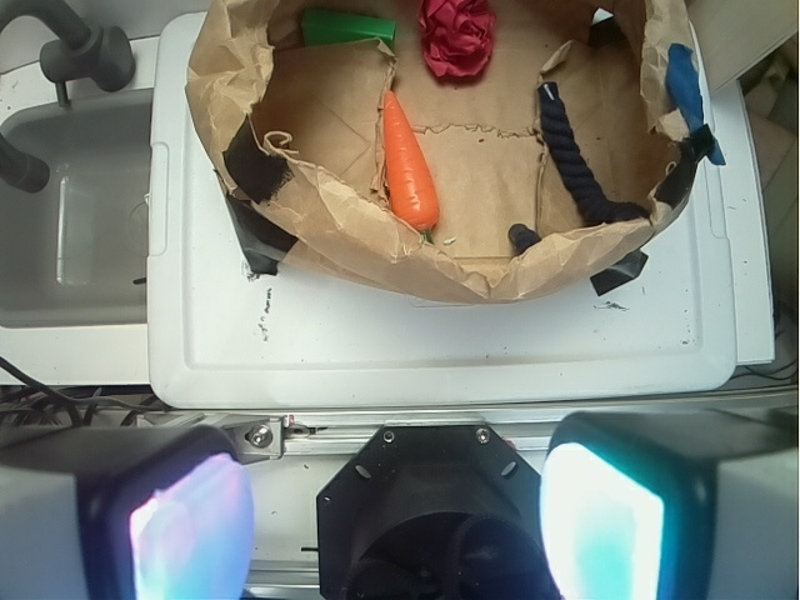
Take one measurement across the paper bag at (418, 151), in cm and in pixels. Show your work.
Real size ≈ 20.2 cm
Endpoints: (208, 151), (683, 151)
Size in pixels = 683 − 208 = 475 px
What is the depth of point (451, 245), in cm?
27.6
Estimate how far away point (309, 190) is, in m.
0.162
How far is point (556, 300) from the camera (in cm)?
28.0
